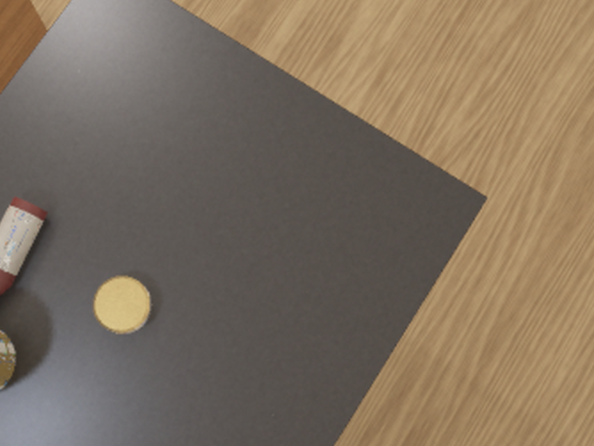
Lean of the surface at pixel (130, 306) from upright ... 90 degrees
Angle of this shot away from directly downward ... 11 degrees
